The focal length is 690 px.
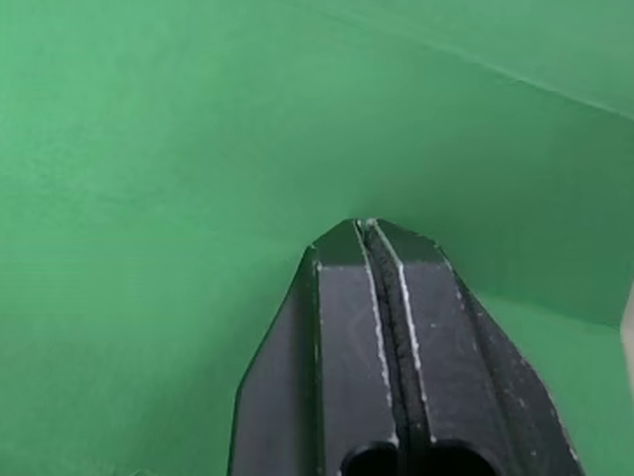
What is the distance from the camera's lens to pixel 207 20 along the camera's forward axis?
0.110 metres

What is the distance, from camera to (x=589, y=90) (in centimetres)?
11.3

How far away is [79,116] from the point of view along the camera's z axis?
10.2 centimetres

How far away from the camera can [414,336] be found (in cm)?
6.6

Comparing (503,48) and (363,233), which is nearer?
(363,233)

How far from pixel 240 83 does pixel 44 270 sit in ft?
0.133

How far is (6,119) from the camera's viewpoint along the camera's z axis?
100mm

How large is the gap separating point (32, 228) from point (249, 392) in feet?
0.154

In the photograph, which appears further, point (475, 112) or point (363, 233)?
point (475, 112)

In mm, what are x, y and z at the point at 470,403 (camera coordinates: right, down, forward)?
(13, 15, 62)

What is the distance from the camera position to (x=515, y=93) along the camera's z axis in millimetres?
112

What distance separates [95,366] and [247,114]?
0.141 feet

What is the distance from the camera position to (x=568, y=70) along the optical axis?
0.377 ft

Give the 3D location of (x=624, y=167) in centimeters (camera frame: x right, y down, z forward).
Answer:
(4.9, -1.1, 10.8)

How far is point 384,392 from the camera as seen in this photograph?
6.2cm

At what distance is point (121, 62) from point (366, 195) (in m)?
0.043

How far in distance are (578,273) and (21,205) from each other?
0.081 metres

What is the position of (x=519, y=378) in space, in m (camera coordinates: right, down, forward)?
(0.019, 0.013, 0.066)

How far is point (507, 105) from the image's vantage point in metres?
0.110
